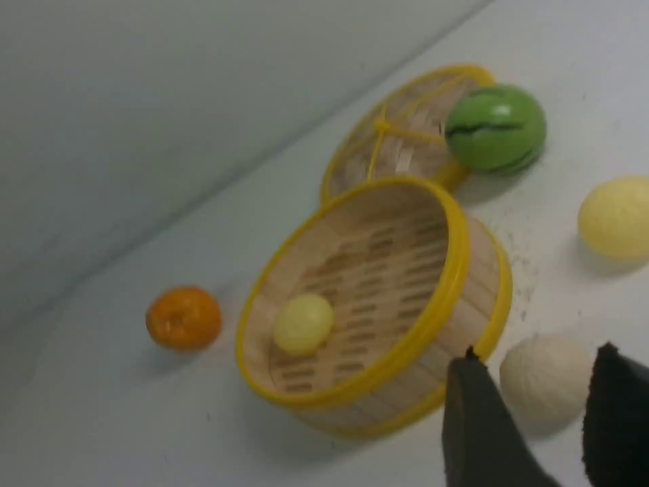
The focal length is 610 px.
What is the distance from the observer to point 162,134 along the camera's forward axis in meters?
0.868

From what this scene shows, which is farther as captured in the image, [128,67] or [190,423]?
[128,67]

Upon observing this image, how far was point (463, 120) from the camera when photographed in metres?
0.473

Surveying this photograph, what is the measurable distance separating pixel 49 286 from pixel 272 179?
1.674 feet

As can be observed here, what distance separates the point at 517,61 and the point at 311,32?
27.6 cm

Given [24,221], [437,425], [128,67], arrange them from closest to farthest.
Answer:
[437,425] → [128,67] → [24,221]

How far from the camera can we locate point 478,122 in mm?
465

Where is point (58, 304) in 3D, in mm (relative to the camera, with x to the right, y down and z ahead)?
(-509, 116, 1153)

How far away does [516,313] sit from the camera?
423 millimetres

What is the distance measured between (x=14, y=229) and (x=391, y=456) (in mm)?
809

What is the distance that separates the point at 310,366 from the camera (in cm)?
48.8

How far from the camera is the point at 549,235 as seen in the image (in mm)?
440

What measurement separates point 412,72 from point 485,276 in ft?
1.226

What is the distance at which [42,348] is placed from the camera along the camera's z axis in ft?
3.637

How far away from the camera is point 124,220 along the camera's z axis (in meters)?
0.978

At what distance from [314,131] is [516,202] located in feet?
1.320

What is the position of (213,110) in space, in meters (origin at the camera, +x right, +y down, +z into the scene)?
(-0.152, -0.183, 0.840)

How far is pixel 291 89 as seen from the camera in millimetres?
813

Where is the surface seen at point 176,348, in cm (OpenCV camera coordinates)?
(-16.5, 11.7, 67.2)

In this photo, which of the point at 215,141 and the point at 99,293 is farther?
the point at 99,293

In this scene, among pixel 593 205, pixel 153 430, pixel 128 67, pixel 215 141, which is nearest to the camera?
pixel 593 205

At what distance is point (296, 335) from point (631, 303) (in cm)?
24.3

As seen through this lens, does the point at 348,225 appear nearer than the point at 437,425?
No
